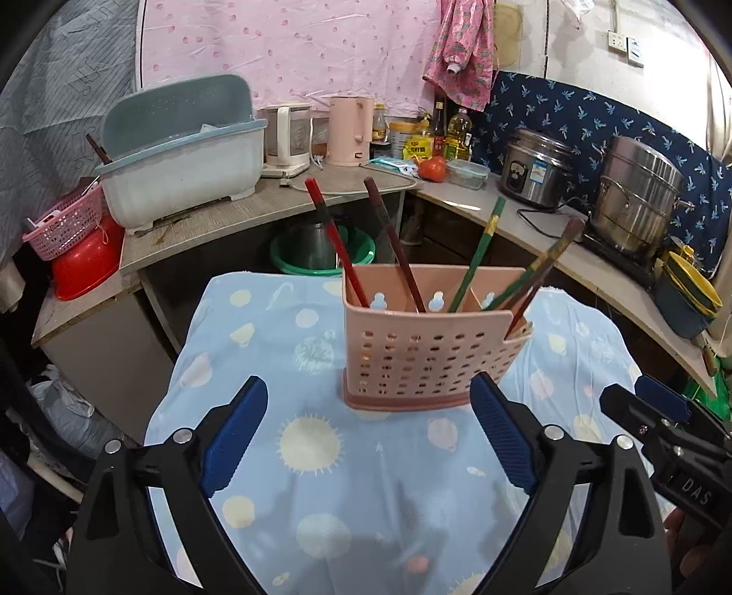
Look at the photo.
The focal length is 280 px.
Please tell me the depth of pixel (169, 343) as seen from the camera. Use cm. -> approx. 56.8 cm
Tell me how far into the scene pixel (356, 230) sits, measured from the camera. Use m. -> approx. 0.966 m
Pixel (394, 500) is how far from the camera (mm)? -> approx. 211 mm
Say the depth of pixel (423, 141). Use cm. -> approx. 91.1 cm
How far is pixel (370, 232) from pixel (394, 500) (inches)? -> approx. 34.0 in
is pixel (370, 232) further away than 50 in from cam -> nope
